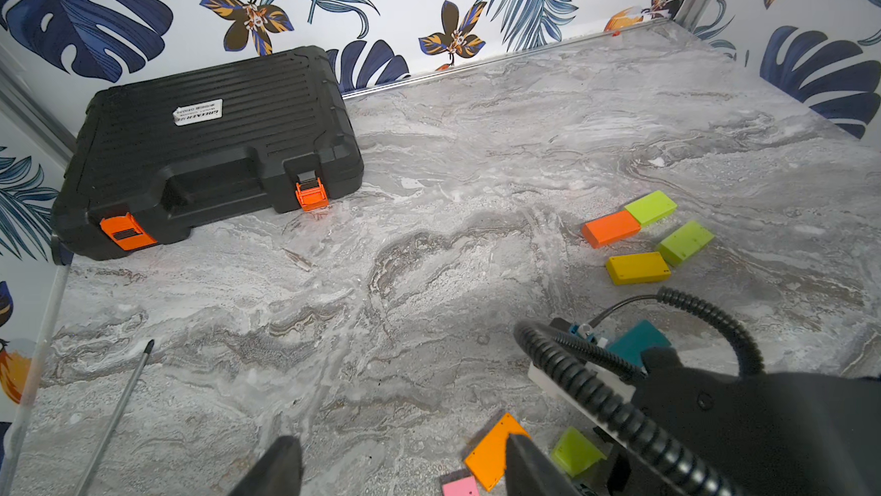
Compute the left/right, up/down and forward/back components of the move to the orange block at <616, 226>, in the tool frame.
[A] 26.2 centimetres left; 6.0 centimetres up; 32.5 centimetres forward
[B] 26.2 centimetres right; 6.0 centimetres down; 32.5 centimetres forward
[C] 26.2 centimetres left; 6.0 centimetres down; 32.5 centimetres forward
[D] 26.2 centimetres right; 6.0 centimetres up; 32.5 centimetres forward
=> [B]
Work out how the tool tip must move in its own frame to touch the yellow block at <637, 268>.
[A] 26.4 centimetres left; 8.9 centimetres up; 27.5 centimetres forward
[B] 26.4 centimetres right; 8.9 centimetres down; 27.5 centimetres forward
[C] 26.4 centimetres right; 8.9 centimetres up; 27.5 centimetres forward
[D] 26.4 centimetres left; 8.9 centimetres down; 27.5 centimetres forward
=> [B]
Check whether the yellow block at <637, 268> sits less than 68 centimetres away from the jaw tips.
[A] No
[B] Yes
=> [B]
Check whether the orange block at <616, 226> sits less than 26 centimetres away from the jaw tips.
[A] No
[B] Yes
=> [A]
